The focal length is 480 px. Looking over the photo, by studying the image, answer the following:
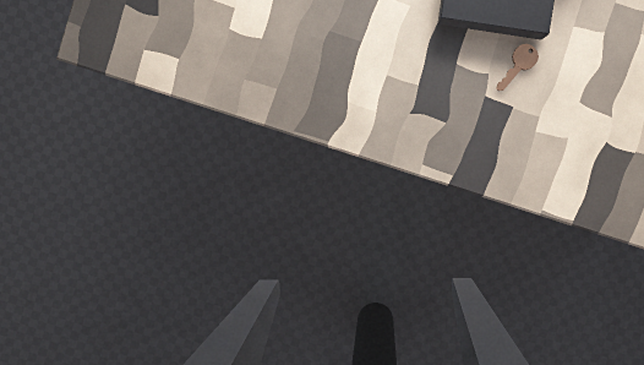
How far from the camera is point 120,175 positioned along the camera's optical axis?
1.252 m

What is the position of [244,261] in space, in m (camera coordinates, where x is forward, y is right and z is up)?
(1.229, -0.186, -0.197)

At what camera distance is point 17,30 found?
1258 mm

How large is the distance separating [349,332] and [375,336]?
0.239 metres

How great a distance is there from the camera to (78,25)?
1.397 ft

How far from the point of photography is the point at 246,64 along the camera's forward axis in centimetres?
41.1

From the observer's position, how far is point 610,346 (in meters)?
1.130

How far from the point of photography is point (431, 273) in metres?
1.174

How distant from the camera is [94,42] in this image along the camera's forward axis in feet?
1.395

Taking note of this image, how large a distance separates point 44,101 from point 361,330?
3.082ft

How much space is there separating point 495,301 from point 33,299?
114.9 centimetres

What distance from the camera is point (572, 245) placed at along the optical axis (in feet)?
3.692

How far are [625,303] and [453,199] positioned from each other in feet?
1.686

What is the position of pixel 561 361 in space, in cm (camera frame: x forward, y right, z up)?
(114.8, 61.1, -45.9)
